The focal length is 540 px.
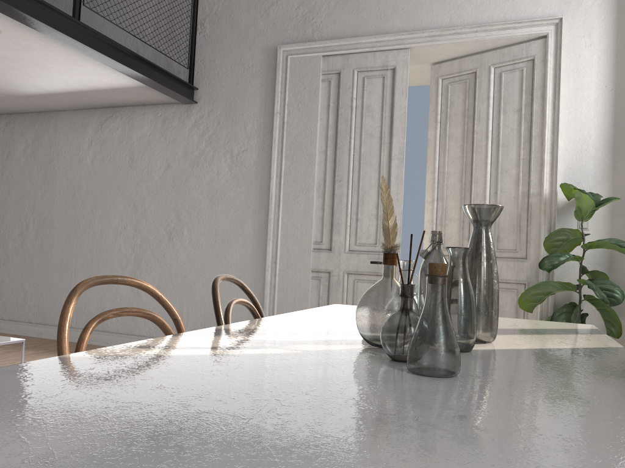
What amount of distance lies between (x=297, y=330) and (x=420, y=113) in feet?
144

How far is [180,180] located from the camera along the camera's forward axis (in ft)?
17.4

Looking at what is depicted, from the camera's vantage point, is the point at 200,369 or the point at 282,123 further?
the point at 282,123

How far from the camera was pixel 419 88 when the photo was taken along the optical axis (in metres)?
42.5

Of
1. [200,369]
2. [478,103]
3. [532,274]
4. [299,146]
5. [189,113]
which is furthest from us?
[189,113]

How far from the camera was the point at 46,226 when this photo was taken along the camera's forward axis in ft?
19.3

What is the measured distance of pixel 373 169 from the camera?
15.3 feet

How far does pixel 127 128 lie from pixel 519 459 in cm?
558

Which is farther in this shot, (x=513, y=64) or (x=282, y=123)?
(x=282, y=123)

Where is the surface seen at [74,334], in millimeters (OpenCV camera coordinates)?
(-2478, 1002, 5627)

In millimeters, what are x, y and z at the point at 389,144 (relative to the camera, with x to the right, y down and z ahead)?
(655, -809, 4626)

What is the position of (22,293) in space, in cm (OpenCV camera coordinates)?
(-319, 60, 595)

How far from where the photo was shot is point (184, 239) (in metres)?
5.25

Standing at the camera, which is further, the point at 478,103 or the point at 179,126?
the point at 179,126

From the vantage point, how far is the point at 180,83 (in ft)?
16.7

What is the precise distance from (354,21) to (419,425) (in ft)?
15.1

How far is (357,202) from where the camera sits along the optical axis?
185 inches

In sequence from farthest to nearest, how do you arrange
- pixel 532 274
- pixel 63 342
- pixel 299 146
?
pixel 299 146
pixel 532 274
pixel 63 342

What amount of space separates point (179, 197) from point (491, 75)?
305cm

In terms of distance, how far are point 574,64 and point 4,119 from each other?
589cm

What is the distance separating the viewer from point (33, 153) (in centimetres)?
601

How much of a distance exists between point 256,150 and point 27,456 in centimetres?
462

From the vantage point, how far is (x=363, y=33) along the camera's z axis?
15.5 ft
